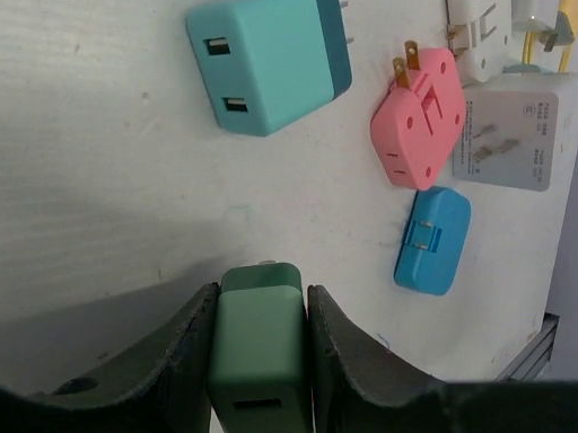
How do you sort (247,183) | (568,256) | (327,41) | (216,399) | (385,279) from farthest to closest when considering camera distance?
(568,256) → (385,279) → (247,183) → (327,41) → (216,399)

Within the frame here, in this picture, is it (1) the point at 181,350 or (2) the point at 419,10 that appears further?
(2) the point at 419,10

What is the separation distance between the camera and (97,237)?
0.127m

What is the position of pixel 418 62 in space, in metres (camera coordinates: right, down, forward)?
(0.062, -0.074, 0.211)

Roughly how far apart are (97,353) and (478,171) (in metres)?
0.241

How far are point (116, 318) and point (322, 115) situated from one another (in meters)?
0.113

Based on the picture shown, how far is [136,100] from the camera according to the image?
0.417 feet

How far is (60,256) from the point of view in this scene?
120 millimetres

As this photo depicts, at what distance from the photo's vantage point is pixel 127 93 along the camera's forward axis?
12.5cm

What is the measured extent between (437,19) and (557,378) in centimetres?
64.5

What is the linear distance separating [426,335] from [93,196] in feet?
0.859

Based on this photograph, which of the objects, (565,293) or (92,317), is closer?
(92,317)

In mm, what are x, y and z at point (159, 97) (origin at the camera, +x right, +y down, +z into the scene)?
(-39, -36, 132)

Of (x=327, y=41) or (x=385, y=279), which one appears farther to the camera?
(x=385, y=279)

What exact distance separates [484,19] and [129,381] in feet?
0.860

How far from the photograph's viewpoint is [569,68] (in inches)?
17.64

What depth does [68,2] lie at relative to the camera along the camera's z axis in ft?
0.359

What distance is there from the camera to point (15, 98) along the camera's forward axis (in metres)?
0.105

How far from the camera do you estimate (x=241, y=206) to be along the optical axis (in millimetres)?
164

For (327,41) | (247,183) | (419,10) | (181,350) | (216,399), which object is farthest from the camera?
(419,10)

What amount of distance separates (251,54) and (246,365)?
8.4 centimetres

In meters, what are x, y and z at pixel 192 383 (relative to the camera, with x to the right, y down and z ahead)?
(-0.023, 0.039, 0.102)

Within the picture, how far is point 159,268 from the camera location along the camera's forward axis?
144 mm
